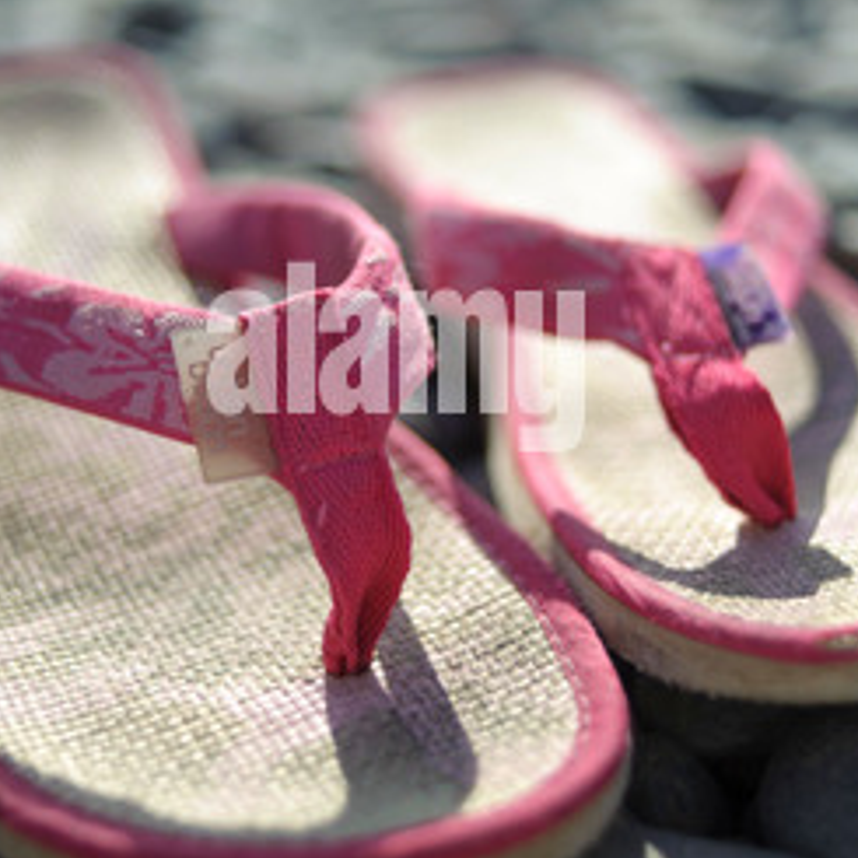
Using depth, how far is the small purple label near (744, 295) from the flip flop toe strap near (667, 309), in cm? ~1.3 centimetres
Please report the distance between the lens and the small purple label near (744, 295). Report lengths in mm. ~392 millimetres
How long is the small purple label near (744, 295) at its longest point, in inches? ~0.7 inches
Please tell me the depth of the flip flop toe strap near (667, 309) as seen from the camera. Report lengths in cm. ~38.9 centimetres
